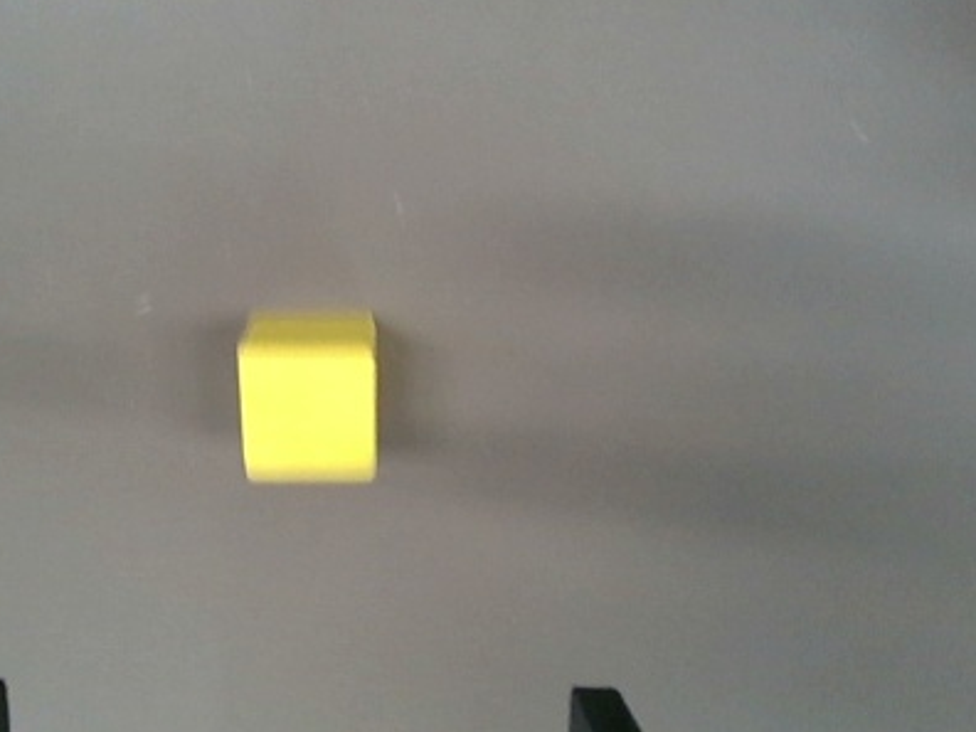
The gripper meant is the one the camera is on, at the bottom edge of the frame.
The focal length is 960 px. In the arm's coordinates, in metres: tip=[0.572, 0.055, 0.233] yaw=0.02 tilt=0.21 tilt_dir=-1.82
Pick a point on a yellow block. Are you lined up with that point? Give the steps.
Yellow block: at (309, 366)
Spot straight below the gripper: (355, 362)
Gap right in the image: about -0.016 m
Gap up in the image: about -0.001 m
Image right, in the arm's axes = (cos(yaw), sin(yaw)) = (cos(0.02), sin(0.02)) = (1.000, 0.020)
Image up, in the arm's axes = (-sin(yaw), cos(yaw)) = (-0.020, 1.000)
Move = gap right * image right + gap up * image up = -0.016 * (1.000, 0.020) + (-0.001) * (-0.020, 1.000) = (-0.016, -0.001) m
Target = tip + move = (0.572, 0.055) + (-0.016, -0.001) = (0.556, 0.054) m
Distance to move = sqrt((-0.016)^2 + (-0.001)^2) = 0.016 m
Lined up (within 0.02 m)? 0.016 < 0.02, so yes
